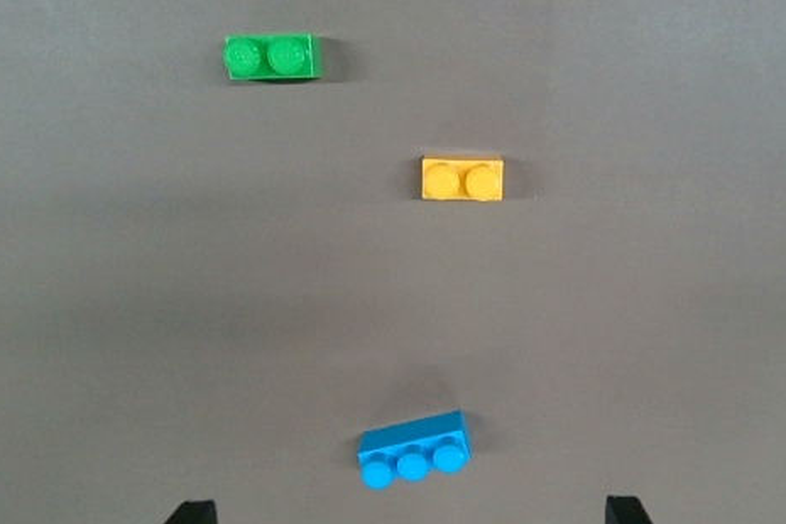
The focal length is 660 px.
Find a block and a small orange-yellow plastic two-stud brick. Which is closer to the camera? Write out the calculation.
Block: at (404, 450), depth: about 56.9 cm
Small orange-yellow plastic two-stud brick: at (448, 178), depth: about 49.3 cm
Compare the depths: 49.3 < 56.9
Closer: small orange-yellow plastic two-stud brick
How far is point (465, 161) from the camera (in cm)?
50.7
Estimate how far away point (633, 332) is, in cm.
58.3
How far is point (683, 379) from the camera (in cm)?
59.6
